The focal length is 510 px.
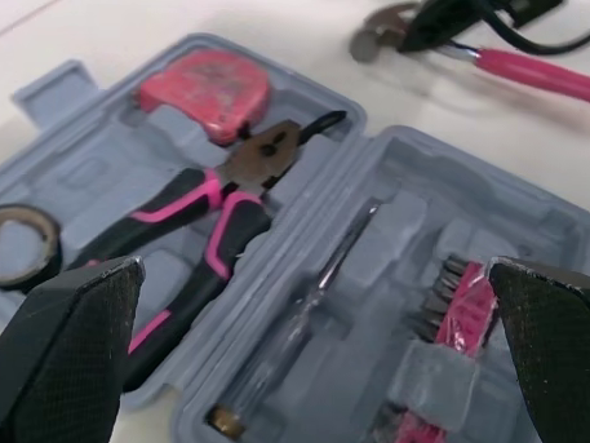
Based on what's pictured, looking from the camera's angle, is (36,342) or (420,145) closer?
(36,342)

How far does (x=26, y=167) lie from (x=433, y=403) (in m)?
0.20

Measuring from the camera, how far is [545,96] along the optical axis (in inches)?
13.97

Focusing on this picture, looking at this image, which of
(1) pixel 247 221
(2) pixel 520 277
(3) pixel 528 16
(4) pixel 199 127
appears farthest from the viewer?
(3) pixel 528 16

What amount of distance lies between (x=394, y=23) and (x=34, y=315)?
35.4 cm

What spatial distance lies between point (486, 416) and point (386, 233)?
8.8 centimetres

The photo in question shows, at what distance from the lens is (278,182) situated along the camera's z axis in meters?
0.25

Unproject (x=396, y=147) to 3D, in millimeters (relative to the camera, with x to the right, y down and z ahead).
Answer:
(56, -40, 279)

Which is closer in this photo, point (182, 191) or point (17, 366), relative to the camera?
point (17, 366)

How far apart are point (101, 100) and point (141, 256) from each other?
94 mm

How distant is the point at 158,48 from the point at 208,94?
0.262 ft

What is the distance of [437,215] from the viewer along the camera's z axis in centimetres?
25.4

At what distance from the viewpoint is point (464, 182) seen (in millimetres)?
272

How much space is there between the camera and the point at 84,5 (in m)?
0.34

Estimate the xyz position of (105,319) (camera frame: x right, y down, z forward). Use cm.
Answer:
(-3.1, 1.6, 8.2)

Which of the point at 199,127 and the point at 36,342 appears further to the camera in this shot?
the point at 199,127

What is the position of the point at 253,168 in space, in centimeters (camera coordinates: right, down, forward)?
(-1.9, -2.6, 25.1)

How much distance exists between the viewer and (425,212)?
25.2 centimetres

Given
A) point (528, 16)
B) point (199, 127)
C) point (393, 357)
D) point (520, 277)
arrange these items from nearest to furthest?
point (520, 277) → point (393, 357) → point (199, 127) → point (528, 16)

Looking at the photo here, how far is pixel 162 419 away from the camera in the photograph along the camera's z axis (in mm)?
179

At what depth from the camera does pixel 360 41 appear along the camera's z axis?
36.1 cm

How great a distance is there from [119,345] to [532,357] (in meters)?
0.07

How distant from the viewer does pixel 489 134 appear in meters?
0.32
